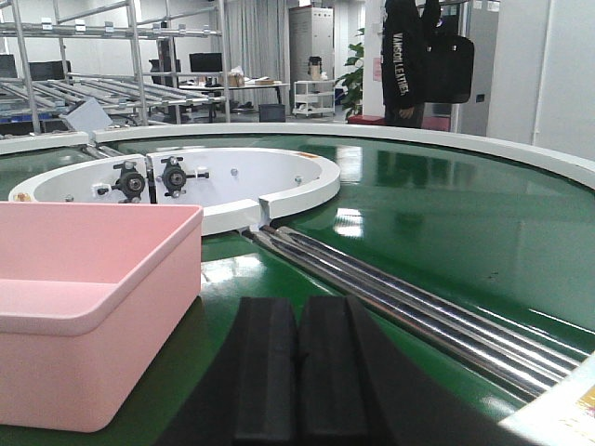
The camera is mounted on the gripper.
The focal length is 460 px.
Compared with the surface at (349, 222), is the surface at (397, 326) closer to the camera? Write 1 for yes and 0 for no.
1
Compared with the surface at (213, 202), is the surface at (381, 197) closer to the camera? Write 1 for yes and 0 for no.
1
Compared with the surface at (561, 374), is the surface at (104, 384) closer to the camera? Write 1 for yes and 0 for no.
1
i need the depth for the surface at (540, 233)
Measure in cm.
67.1 centimeters
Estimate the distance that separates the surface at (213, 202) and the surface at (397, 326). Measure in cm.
82.1 centimeters
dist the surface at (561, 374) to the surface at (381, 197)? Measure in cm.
51.7 centimeters
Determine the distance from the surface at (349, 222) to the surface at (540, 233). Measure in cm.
27.9 centimeters
